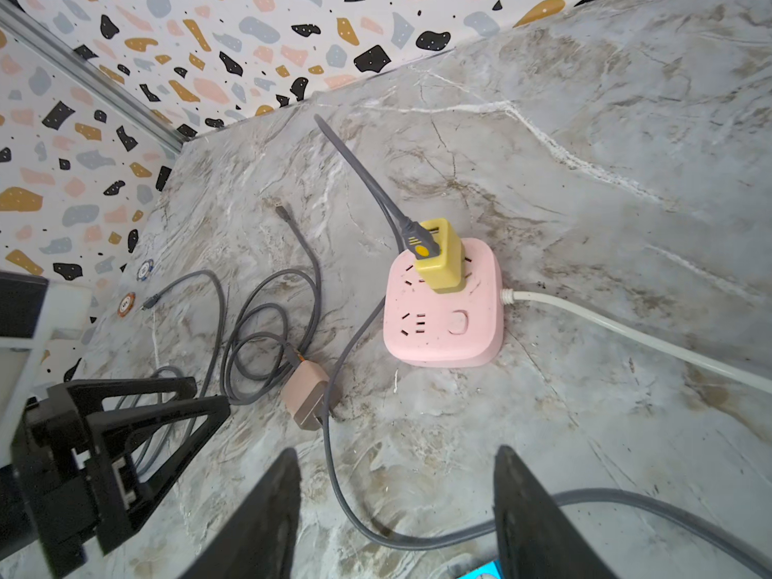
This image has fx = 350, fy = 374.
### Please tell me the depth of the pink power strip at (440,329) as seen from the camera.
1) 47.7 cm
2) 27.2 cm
2)

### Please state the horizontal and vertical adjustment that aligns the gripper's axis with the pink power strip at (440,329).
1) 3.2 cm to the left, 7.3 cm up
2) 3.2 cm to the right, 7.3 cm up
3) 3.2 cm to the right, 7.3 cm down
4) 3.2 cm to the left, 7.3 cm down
3)

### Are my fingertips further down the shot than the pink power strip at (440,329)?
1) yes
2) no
1)

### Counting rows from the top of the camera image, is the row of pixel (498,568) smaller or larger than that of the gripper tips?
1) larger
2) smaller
1)

